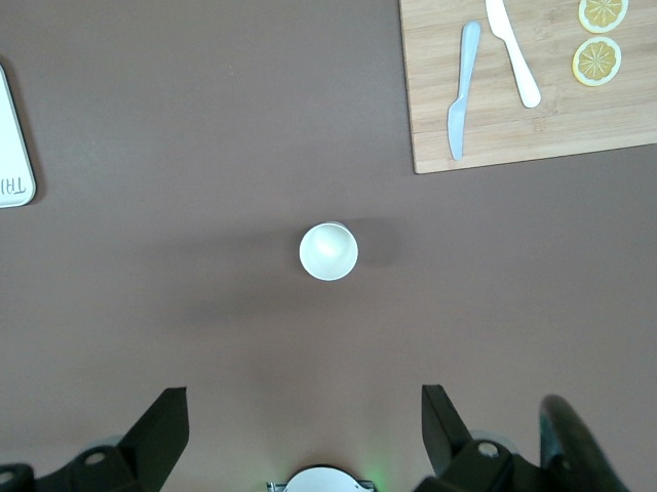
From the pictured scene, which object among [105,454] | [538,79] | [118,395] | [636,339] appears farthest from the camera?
[118,395]

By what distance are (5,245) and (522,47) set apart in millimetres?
826

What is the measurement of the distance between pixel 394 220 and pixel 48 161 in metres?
0.53

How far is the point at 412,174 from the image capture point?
57.0cm

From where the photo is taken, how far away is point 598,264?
581 millimetres

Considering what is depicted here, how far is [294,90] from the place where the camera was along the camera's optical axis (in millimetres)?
554

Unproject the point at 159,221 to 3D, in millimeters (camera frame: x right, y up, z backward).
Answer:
(-263, 40, -609)

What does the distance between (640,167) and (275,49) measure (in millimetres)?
531

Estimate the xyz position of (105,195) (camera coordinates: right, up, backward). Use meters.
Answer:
(-0.346, 0.080, -0.605)

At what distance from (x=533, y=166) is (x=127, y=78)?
0.59m

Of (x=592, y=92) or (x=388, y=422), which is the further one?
(x=388, y=422)

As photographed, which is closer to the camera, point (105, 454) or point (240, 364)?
point (105, 454)

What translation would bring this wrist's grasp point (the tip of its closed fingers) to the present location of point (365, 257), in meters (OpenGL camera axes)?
(0.064, 0.044, -0.438)

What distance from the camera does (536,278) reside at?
591mm

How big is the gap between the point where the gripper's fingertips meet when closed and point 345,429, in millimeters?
566

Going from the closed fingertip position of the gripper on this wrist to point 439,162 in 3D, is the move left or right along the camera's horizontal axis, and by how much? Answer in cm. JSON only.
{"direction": "right", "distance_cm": 16.2}

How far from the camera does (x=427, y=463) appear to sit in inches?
26.62

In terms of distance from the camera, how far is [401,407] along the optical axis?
65.4cm

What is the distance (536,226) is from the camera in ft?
1.88

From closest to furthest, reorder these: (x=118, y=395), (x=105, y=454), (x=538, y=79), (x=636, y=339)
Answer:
(x=105, y=454)
(x=538, y=79)
(x=636, y=339)
(x=118, y=395)

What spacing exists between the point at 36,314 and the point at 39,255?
0.10 meters

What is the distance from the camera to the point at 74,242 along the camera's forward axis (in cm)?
62.5

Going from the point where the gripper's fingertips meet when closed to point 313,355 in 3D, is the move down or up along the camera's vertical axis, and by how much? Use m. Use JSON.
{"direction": "down", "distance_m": 0.115}

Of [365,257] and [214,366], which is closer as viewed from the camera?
[365,257]

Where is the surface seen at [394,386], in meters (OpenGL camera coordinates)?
(0.104, -0.228, -0.647)

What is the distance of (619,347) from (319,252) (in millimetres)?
486

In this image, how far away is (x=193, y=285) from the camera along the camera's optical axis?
2.062 ft
